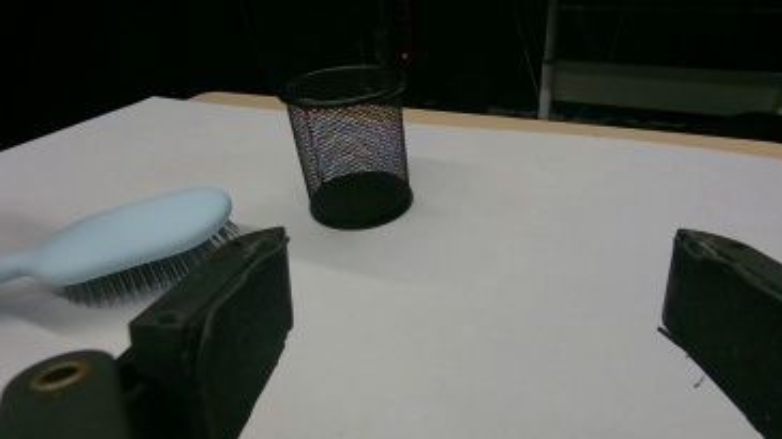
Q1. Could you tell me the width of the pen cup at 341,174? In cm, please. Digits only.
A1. 7.3

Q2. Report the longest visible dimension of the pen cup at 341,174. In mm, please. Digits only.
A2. 125

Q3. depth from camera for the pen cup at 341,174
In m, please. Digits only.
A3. 0.324

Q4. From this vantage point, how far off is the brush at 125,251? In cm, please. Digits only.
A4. 27.6

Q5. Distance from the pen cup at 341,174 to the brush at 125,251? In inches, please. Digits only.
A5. 5.5

